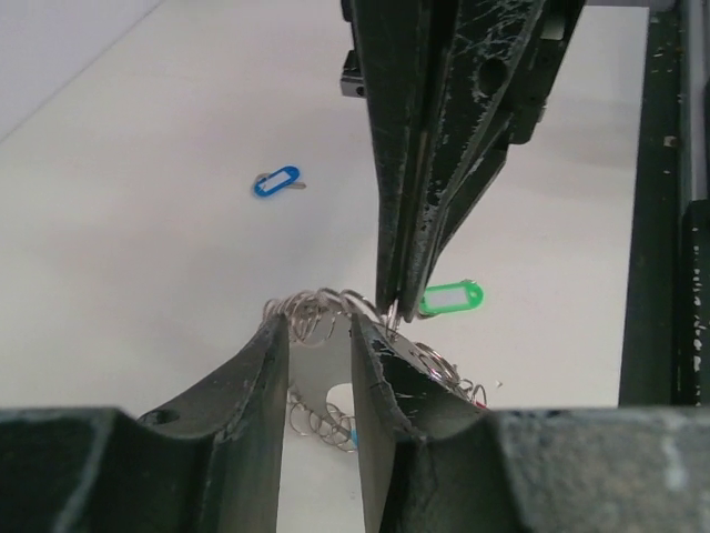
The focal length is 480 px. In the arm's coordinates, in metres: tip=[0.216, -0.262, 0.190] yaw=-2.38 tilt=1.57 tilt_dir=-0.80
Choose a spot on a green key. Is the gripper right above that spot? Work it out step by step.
Green key: pixel (457, 297)
Going straight down, the gripper lands at: (371, 484)
Error right in the image ~ 0.071 m
Error up in the image ~ 0.126 m
Image right, in the arm's axes = (cos(yaw), sin(yaw)) = (cos(-2.38), sin(-2.38)) = (-0.724, -0.690)
Image up, in the arm's axes = (-sin(yaw), cos(yaw)) = (0.690, -0.724)
Move = error right * image right + error up * image up = 0.071 * (-0.724, -0.690) + 0.126 * (0.690, -0.724) = (0.036, -0.140) m
Target = tip + move = (0.216, -0.262) + (0.036, -0.140) = (0.252, -0.402) m
Distance to move = sqrt(0.036**2 + (-0.140)**2) = 0.145 m
Lined up (within 0.02 m)? 0.145 >= 0.02, so no
